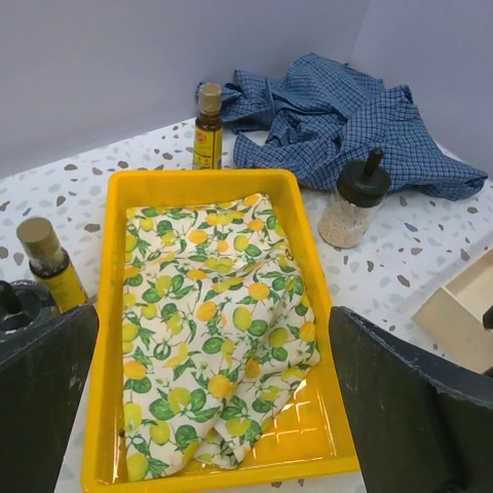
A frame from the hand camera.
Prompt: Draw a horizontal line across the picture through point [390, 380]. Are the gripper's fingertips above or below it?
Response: In the picture, the gripper's fingertips are above point [390, 380].

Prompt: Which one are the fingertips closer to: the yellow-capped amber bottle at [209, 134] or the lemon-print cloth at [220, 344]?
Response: The lemon-print cloth is closer.

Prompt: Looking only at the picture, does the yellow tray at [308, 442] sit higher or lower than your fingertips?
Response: In the picture, the yellow tray at [308, 442] appears lower than the fingertips.

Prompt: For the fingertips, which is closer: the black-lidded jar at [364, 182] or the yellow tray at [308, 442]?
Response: closer: the yellow tray

